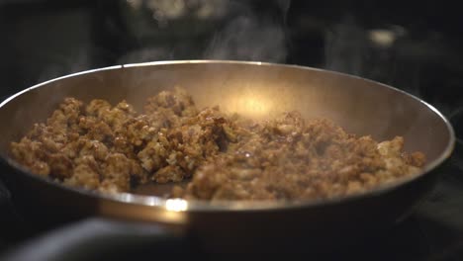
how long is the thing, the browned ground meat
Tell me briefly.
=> I'd guess 235 millimetres.
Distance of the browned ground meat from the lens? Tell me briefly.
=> Estimated at 487 millimetres.
